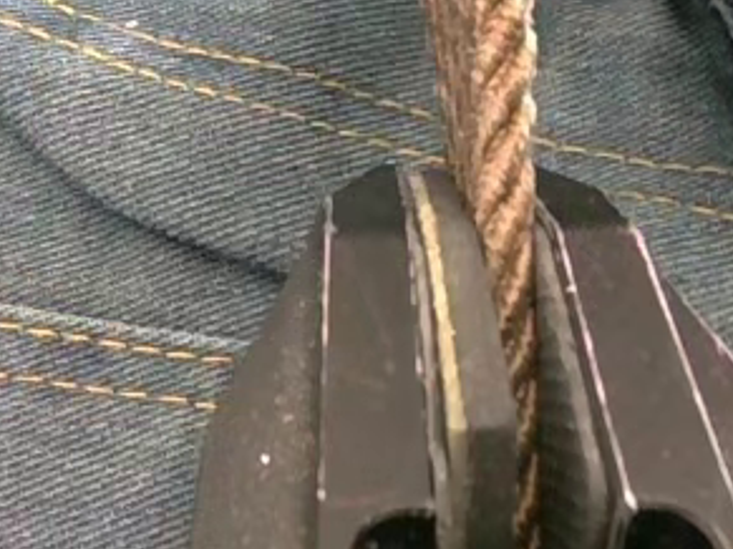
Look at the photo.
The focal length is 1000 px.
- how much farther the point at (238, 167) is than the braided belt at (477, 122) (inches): 1.4
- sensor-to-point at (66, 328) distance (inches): 4.1
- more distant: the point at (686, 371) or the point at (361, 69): point at (361, 69)
